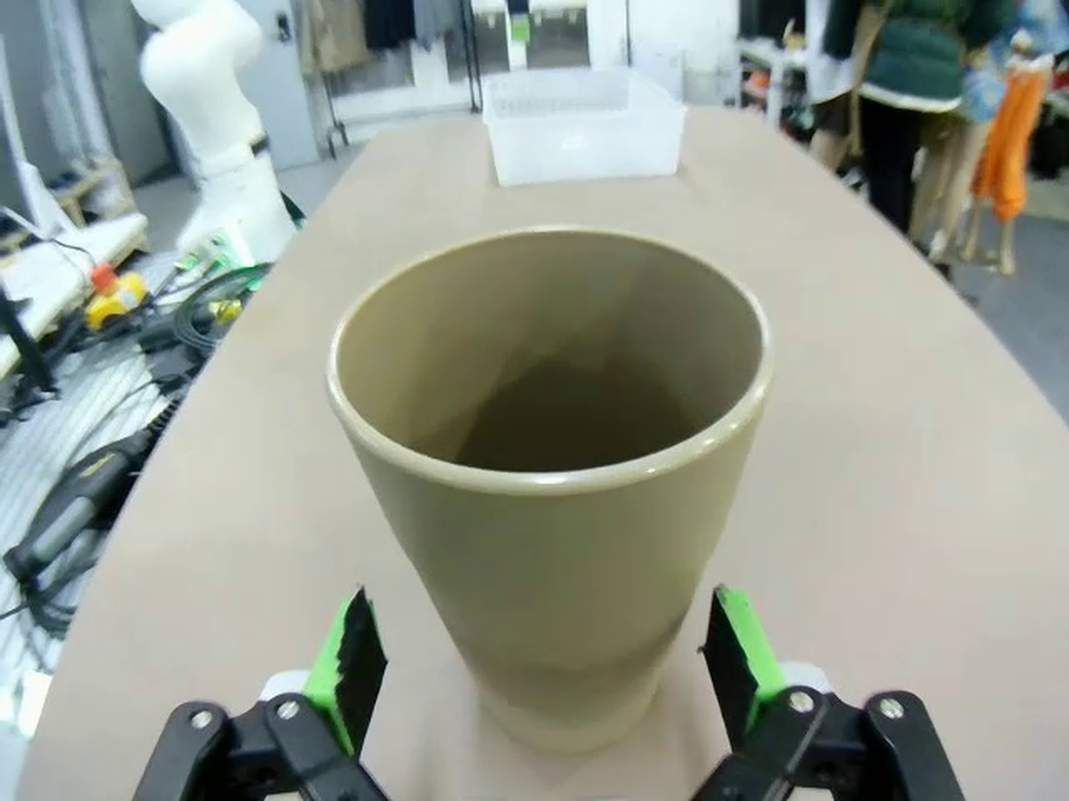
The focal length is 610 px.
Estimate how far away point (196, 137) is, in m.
0.643
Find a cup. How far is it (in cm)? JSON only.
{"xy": [552, 503], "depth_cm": 8.2}
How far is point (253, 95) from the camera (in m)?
3.116
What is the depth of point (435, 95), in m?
3.413
